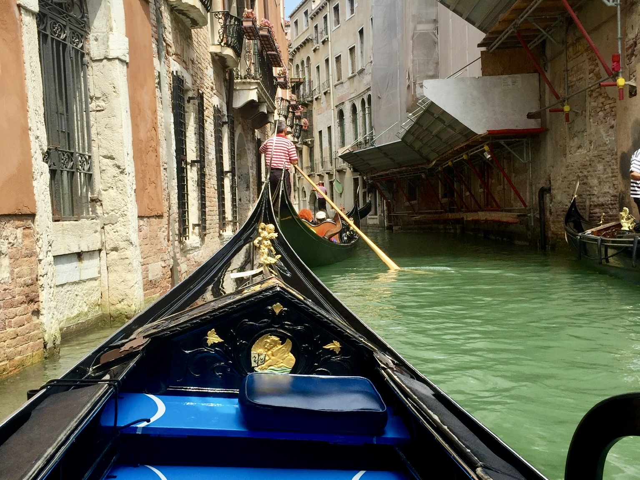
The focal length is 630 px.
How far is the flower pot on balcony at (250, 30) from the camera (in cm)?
843.8
